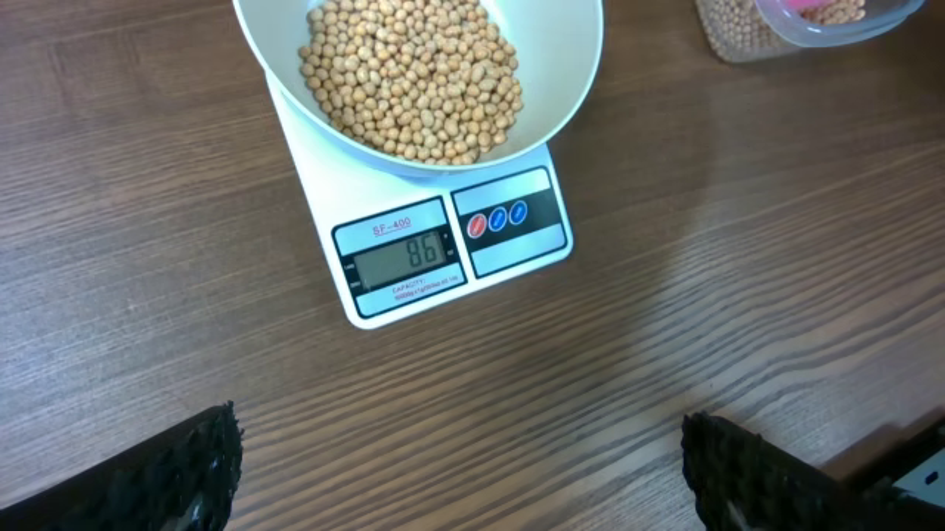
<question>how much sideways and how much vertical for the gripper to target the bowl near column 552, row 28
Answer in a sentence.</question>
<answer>The in-plane displacement between the gripper axis and the bowl amounts to 1.7 inches right and 2.9 inches up.</answer>
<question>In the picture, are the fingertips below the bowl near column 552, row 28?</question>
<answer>Yes.</answer>
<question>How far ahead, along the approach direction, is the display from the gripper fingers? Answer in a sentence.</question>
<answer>Counting only the direction the gripper points, the display is ahead of the jaw tips by 7.3 inches.</answer>
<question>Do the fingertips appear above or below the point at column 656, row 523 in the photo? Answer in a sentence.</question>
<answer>In the photo, the fingertips are above the point at column 656, row 523.</answer>
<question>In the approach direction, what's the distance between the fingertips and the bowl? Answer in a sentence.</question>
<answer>Moving straight along its axis, the tool tip reaches the level of the bowl after 8.8 inches.</answer>
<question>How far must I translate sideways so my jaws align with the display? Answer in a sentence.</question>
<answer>Measured left/right from the fingertips, the display sits 1.5 inches left.</answer>
